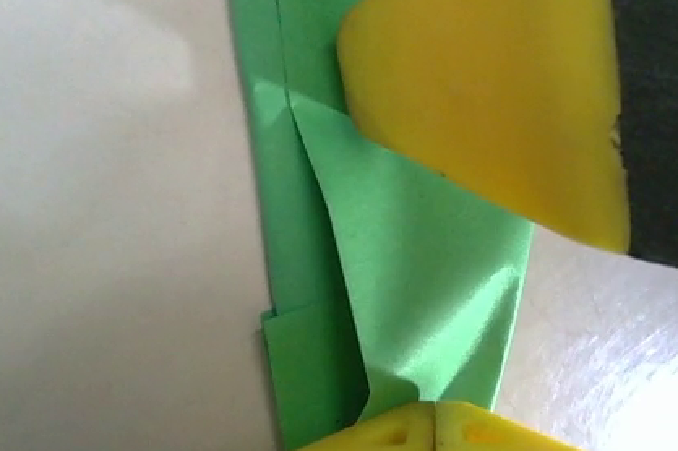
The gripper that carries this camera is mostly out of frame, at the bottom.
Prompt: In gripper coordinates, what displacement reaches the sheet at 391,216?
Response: Left: 6 millimetres, up: 32 millimetres, forward: 9 millimetres

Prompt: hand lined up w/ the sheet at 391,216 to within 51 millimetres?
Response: Yes

